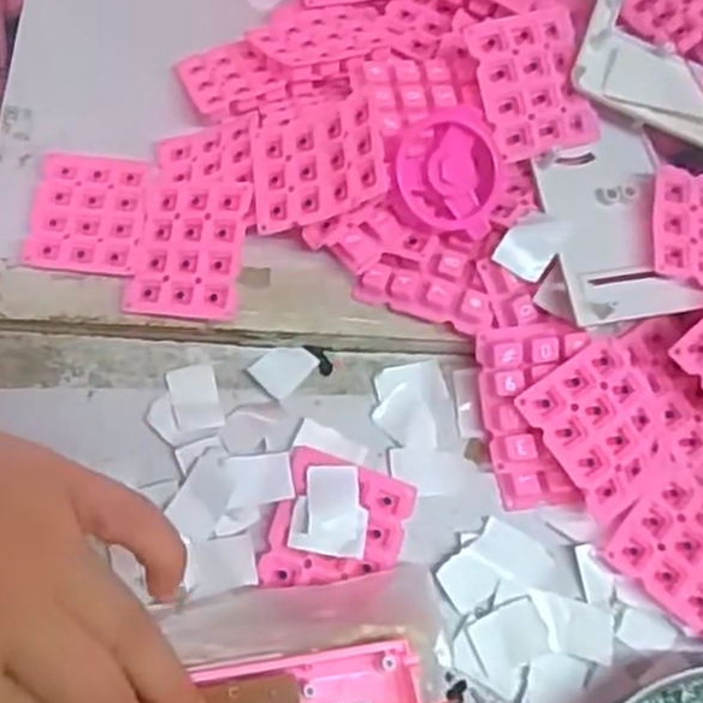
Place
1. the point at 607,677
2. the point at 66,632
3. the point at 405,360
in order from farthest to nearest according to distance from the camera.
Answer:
the point at 405,360
the point at 607,677
the point at 66,632

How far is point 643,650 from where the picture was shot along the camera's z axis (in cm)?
35.4

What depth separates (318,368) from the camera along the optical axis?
0.377 m

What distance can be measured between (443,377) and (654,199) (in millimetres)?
114

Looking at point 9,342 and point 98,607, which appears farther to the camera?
point 9,342

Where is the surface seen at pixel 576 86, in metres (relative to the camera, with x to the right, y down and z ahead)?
(0.093, -0.114, 0.372)

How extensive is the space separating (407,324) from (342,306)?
29 millimetres

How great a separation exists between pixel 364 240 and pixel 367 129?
0.047 m

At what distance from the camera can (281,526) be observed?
1.127ft

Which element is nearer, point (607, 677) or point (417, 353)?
point (607, 677)

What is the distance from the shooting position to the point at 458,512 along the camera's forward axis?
0.362m

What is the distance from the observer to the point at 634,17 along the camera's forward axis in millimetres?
405

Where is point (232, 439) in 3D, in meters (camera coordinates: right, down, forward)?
(-0.051, 0.037, 0.357)

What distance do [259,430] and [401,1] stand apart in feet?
0.746

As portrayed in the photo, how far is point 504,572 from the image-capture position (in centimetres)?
35.5

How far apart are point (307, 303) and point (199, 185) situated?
7.0 centimetres

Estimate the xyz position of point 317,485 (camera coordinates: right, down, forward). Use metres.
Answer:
(-0.015, 0.053, 0.348)

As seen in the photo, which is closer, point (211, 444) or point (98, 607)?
point (98, 607)

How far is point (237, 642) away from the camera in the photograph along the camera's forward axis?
0.303m

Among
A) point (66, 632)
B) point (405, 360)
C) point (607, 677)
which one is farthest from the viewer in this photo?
point (405, 360)

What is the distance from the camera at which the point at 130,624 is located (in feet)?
0.849

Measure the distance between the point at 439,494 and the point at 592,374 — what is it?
7.8cm

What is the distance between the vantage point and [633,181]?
0.382 m
